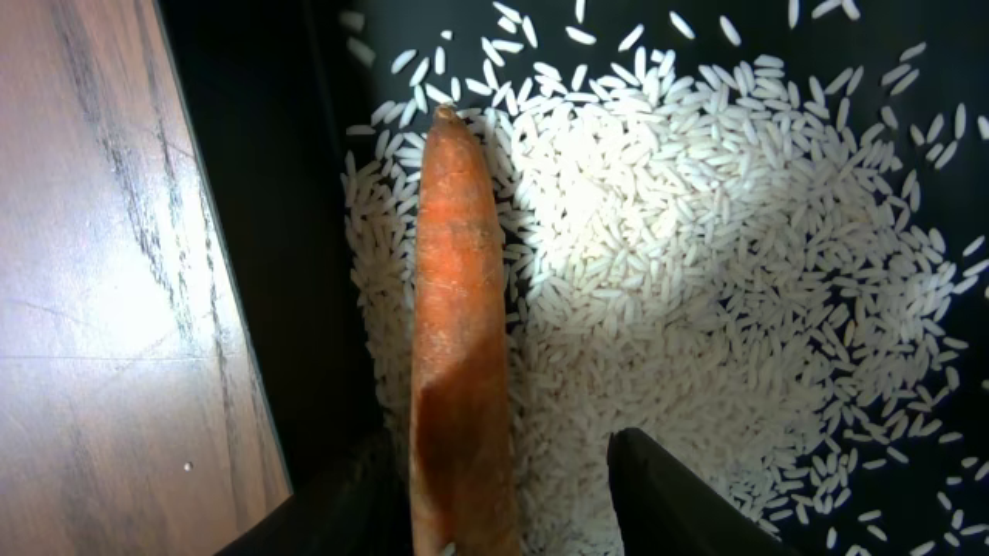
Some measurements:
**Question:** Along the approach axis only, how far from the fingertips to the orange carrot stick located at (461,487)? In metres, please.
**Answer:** 0.005m in the pointing direction.

